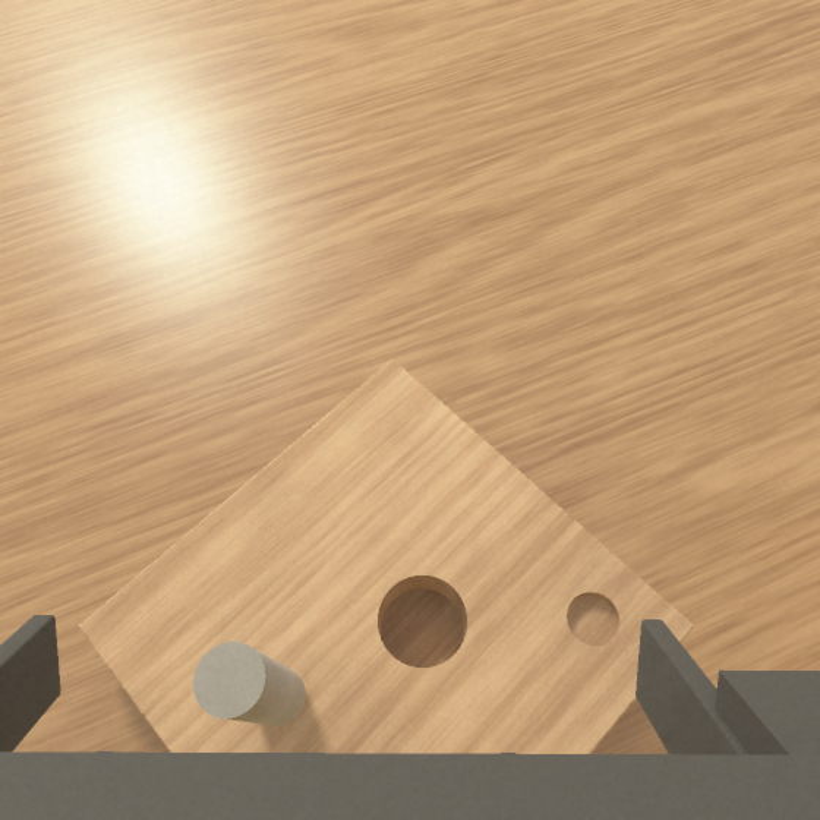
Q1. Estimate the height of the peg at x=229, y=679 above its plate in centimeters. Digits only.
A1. 5.1

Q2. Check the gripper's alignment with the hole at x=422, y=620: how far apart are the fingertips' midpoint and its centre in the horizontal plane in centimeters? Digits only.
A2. 2.1

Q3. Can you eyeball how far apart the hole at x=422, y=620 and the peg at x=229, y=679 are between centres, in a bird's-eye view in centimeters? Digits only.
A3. 4.2

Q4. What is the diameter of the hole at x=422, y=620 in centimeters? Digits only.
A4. 2.4

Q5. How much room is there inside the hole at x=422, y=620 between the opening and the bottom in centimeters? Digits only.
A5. 1.9

